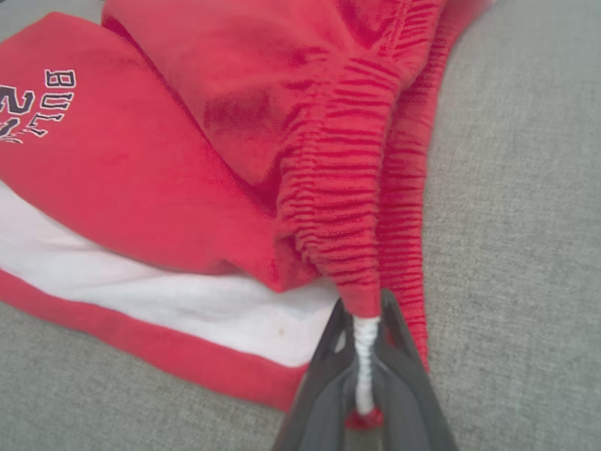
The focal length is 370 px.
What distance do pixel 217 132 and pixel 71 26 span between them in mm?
156

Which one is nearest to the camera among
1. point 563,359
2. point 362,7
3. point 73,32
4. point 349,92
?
point 563,359

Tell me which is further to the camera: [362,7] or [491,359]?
[362,7]

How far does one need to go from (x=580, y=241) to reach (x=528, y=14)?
111 millimetres

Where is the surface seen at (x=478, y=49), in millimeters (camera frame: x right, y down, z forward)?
(69, -69, 144)

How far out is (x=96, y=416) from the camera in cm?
11.9

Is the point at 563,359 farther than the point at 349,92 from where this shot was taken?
No

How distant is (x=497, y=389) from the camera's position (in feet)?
0.257

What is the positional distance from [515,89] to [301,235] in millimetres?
95

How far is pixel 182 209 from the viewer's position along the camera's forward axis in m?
0.140

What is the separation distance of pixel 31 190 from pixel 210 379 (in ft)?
0.409

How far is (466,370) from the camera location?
0.083 metres

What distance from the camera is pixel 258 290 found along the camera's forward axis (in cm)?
11.3

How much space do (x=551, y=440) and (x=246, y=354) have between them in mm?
81

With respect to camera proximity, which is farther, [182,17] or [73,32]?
[73,32]

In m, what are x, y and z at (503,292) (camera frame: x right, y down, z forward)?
(0.053, 0.017, 0.089)

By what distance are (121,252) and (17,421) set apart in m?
0.067

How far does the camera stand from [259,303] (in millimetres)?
112

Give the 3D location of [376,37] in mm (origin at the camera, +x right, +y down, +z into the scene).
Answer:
(29, -70, 143)

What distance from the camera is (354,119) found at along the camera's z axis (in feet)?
0.333

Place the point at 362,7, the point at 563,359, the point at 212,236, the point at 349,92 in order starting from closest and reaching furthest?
the point at 563,359, the point at 349,92, the point at 212,236, the point at 362,7

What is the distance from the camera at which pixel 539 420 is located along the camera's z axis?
0.236 feet

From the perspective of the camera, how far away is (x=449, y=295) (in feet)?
0.308
